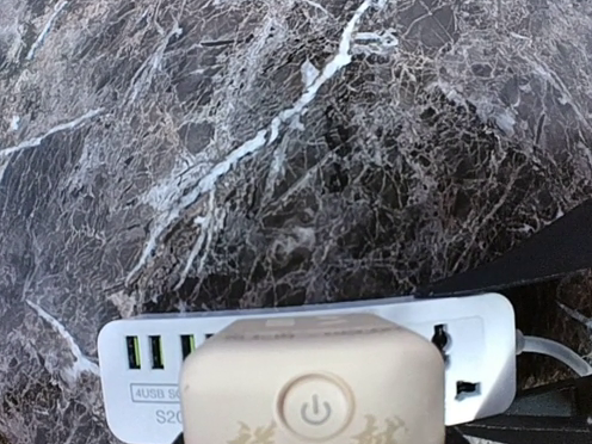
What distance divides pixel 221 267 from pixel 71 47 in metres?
0.15

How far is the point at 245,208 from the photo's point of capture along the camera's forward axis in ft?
0.58

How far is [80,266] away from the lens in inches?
7.14

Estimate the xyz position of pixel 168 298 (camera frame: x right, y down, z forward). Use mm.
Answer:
(-57, 34, 177)

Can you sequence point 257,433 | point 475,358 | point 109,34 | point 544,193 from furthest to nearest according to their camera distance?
point 109,34
point 544,193
point 475,358
point 257,433

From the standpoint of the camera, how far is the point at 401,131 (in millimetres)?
177

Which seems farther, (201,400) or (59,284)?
(59,284)

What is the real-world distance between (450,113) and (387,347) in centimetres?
13.5

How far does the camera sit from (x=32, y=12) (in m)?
0.20

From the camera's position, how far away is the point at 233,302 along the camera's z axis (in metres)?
0.17

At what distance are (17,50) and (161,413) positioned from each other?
224 millimetres

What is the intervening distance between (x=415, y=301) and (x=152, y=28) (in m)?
0.18

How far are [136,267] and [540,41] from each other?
0.23 metres

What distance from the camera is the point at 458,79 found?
0.582 ft

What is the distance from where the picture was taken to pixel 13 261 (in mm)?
185

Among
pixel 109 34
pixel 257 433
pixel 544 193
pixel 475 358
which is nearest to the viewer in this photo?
pixel 257 433

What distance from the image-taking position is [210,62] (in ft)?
0.61

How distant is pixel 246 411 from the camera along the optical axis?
7.4cm

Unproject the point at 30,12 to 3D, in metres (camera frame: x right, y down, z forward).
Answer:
(-0.170, -0.134, 0.200)

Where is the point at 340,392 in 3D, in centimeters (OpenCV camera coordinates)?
(0.8, 3.3, 7.4)

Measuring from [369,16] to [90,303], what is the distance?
7.69 inches

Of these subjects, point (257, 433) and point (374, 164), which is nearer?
point (257, 433)

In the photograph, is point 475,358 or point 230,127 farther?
point 230,127
